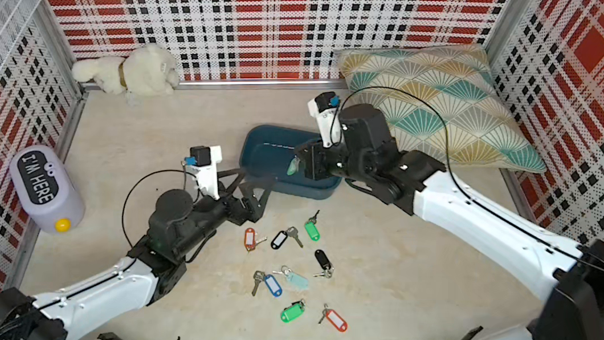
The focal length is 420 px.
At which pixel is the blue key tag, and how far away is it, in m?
(274, 289), 0.861 m
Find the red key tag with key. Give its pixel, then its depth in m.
(333, 317), 0.820 m
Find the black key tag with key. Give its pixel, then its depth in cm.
(319, 256), 90.2 cm
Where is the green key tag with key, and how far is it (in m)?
(310, 225), 0.951 m
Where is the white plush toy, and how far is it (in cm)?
(149, 69), 113.6 cm
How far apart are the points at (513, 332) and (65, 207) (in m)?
0.816
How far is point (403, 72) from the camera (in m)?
1.036
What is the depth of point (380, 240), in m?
0.931
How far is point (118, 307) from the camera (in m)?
0.547
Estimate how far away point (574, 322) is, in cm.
41.2
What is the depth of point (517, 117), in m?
1.088
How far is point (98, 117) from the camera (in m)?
1.171
